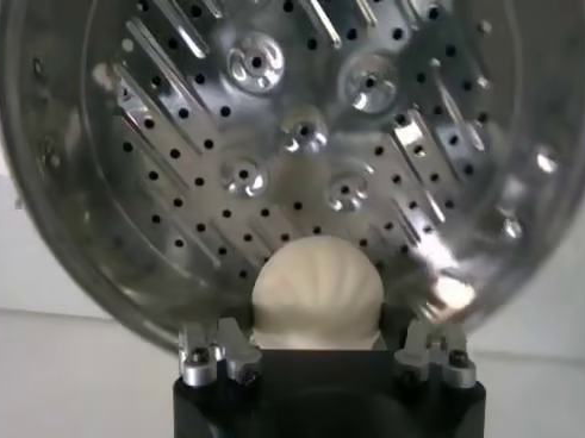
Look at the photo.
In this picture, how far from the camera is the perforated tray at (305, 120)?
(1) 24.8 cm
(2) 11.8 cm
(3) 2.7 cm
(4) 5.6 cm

1

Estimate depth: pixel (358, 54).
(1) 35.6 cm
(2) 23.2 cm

2

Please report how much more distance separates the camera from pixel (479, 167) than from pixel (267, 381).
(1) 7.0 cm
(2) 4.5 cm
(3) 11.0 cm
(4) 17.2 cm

3

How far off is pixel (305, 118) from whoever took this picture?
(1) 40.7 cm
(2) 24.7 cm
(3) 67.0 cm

2

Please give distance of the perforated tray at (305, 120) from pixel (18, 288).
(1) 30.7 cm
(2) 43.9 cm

2

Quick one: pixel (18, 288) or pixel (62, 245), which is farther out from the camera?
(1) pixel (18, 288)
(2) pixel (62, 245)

1

